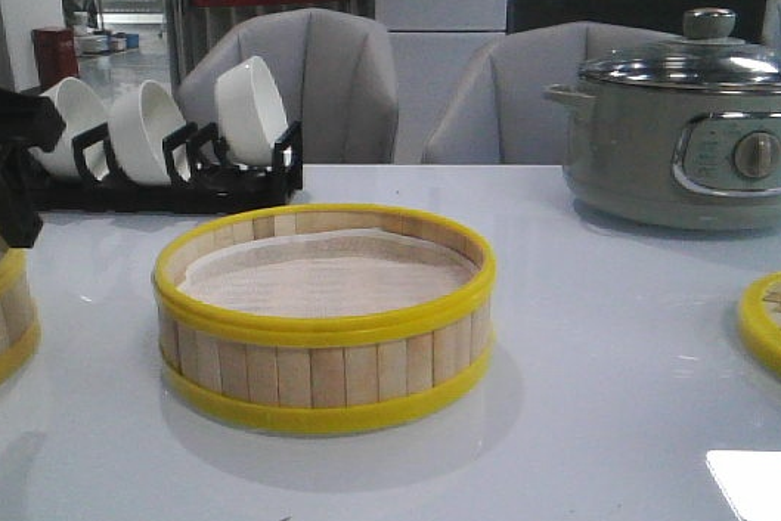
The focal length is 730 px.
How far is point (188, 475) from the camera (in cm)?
37.5
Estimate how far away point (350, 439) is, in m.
0.40
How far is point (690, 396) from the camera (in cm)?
44.1
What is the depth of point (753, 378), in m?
0.46
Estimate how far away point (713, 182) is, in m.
0.64
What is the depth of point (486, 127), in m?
1.06
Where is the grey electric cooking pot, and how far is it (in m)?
(703, 161), 0.636 m
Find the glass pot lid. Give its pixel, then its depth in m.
(709, 53), 0.698 m
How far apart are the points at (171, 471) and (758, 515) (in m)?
0.29
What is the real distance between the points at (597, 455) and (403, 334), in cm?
12.2
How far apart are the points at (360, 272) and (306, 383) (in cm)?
17.2
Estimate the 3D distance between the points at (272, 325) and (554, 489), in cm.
16.7
